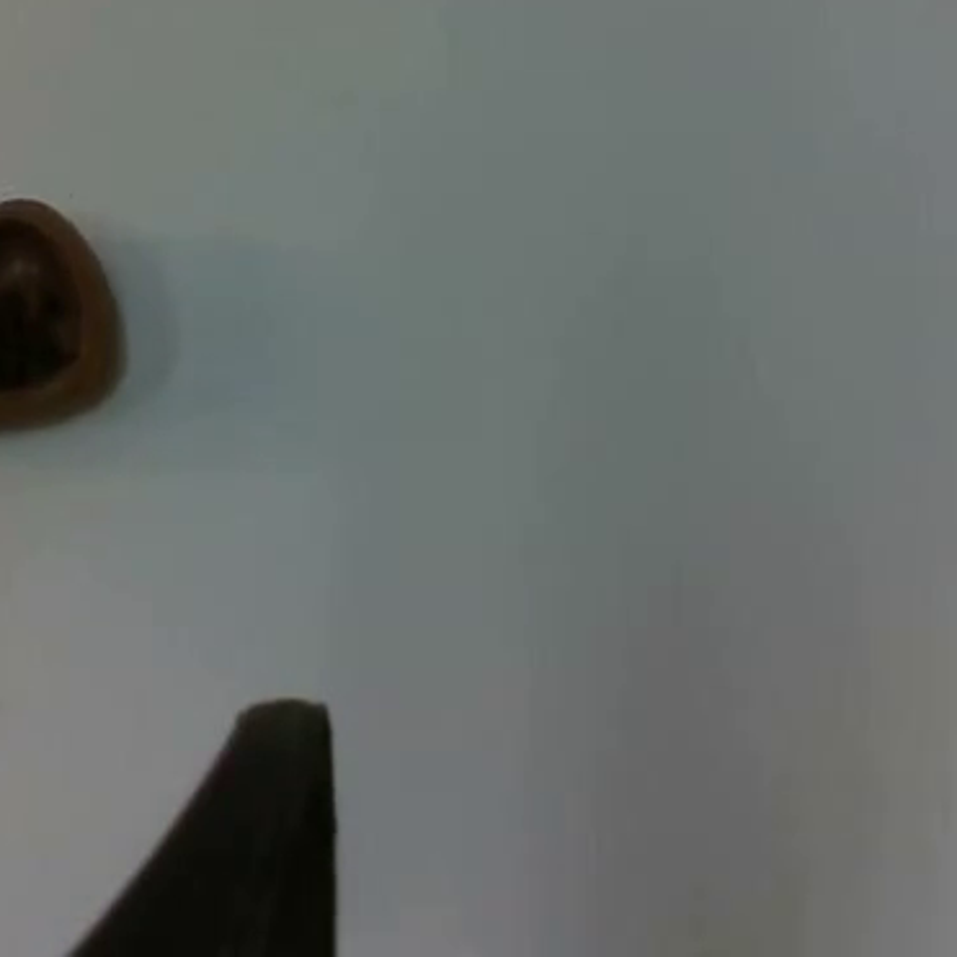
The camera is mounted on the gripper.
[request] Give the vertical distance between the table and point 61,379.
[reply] 0.026 m.
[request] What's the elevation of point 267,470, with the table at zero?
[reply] 0.000 m.
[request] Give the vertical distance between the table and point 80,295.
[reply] 0.024 m.
